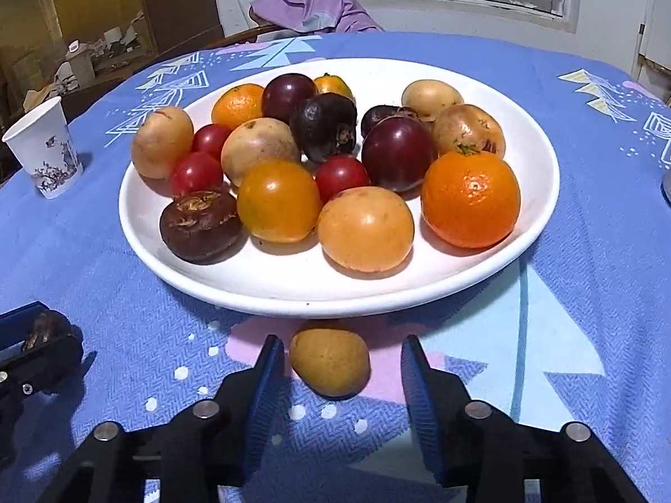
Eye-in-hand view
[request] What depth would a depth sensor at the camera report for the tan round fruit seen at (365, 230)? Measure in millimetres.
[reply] About 132 mm.
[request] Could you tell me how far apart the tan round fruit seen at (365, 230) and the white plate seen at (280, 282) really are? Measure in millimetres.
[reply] About 45 mm, straight-line.
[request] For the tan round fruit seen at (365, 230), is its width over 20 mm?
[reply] yes
